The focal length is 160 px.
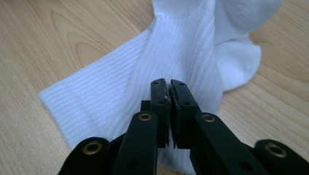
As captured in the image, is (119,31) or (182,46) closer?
(182,46)

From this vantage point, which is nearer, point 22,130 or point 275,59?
point 22,130

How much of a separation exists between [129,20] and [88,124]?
0.316 feet

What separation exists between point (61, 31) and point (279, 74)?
18.7 cm

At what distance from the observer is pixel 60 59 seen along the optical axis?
127 millimetres

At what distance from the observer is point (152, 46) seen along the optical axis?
0.390 ft

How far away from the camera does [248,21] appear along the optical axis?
11.5 centimetres

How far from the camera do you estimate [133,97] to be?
0.10m

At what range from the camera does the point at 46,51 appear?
0.425ft

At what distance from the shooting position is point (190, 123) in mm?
76

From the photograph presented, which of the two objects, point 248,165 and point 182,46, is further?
point 182,46

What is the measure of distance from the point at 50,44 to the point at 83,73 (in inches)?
1.67

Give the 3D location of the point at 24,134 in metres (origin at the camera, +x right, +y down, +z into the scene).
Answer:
(-0.086, 0.031, 0.104)

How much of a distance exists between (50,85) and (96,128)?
0.05 metres

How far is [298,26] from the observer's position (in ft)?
0.49

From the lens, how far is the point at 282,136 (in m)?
0.11

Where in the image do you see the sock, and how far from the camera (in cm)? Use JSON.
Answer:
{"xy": [160, 55], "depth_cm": 11.7}

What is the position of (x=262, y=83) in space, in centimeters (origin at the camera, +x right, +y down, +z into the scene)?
(8.6, -0.3, 12.4)
